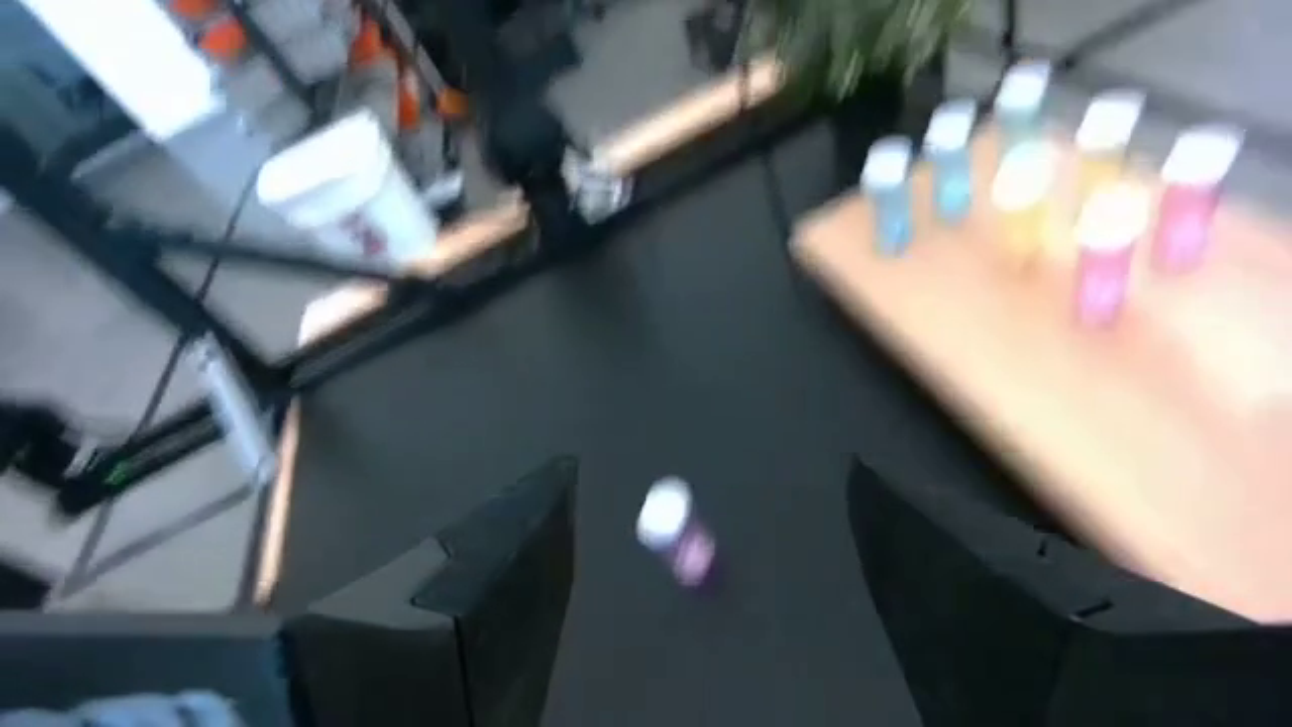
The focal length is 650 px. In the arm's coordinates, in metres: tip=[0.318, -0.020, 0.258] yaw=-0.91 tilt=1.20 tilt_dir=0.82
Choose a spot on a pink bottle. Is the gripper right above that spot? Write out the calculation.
Pink bottle: at (1204, 152)
Spot straight below the gripper: below the image
Error right in the image ≈ 0.227 m
Error up in the image ≈ 0.245 m
Image right, in the arm's axes = (cos(yaw), sin(yaw)) = (cos(-0.91), sin(-0.91)) = (0.614, -0.790)
Image up, in the arm's axes = (-sin(yaw), cos(yaw)) = (0.790, 0.614)
Move = error right × image right + error up × image up = 0.227 × (0.614, -0.790) + 0.245 × (0.790, 0.614) = (0.333, -0.029) m
Target = tip + move = (0.318, -0.020) + (0.333, -0.029) = (0.651, -0.049) m
Length of the move = √(0.333² + (-0.029)²) = 0.334 m
Lined up (within 0.02 m)? 0.334 ≥ 0.02, so no
